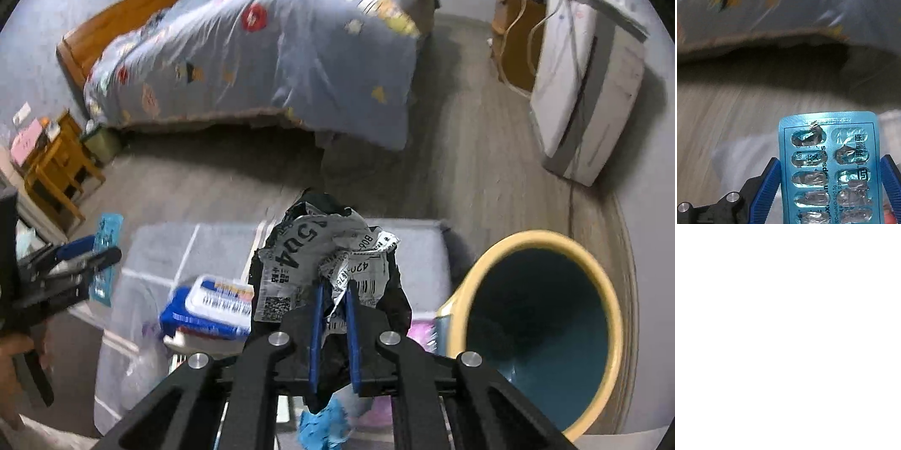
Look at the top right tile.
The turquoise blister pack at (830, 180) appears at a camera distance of 104 millimetres.
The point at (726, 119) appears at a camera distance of 661 millimetres.
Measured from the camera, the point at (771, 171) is 98 millimetres away.
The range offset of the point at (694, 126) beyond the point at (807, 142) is 565 millimetres.
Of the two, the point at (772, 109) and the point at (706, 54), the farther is the point at (706, 54).
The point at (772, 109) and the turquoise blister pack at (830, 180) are 547 millimetres apart.
